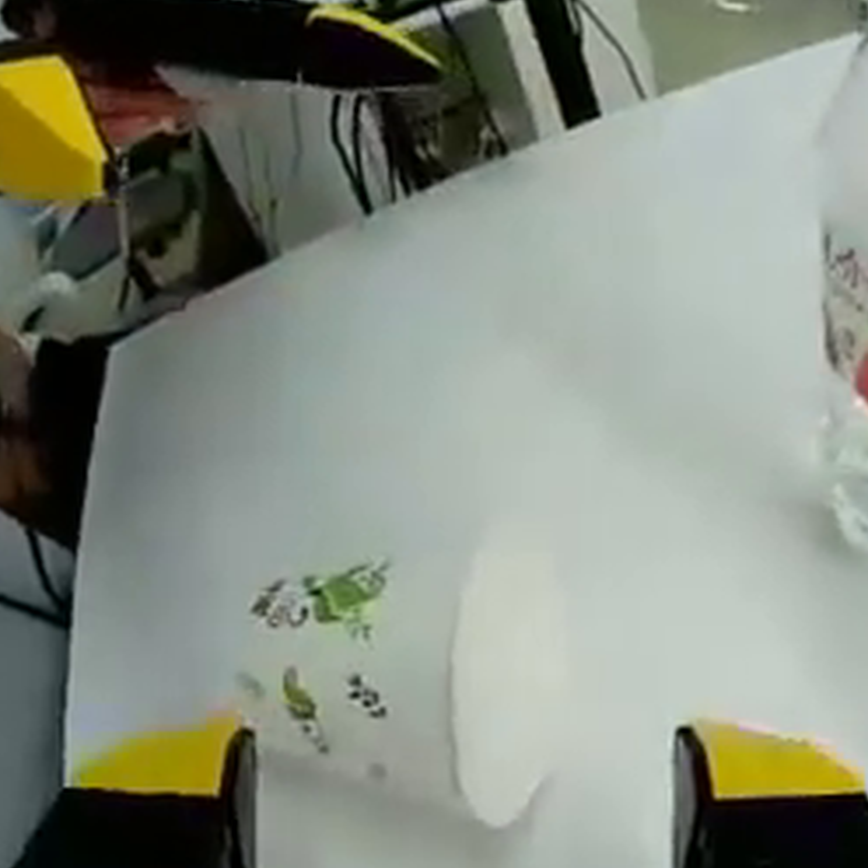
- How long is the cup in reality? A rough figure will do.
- 9 cm.
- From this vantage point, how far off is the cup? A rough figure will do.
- 16 cm.
